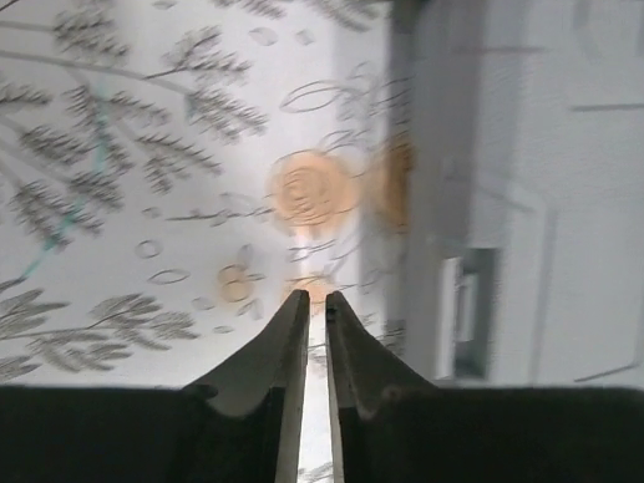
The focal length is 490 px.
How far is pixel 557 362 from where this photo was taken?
6.28 inches

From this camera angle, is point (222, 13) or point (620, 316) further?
point (620, 316)

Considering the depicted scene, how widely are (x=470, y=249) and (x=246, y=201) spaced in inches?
2.83

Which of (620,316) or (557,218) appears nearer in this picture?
(557,218)

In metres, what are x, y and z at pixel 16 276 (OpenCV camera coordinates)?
(-0.089, 0.010, 0.141)

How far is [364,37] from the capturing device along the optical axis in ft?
0.517

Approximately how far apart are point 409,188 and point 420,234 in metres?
0.020

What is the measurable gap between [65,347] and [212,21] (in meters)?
0.110

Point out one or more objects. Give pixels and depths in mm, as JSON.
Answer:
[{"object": "shut grey case", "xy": [548, 161], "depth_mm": 136}, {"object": "table", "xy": [89, 212], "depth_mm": 144}]

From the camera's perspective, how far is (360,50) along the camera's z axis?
158 millimetres

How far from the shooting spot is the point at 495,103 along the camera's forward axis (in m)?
0.127

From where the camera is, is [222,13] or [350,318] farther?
[222,13]

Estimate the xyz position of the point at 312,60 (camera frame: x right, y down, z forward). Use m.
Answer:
(-0.003, -0.058, 0.154)

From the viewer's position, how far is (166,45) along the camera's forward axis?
13.9 centimetres

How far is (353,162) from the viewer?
0.551ft

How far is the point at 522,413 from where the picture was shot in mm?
33

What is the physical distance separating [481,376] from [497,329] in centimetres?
1.7

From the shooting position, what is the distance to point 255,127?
153 millimetres
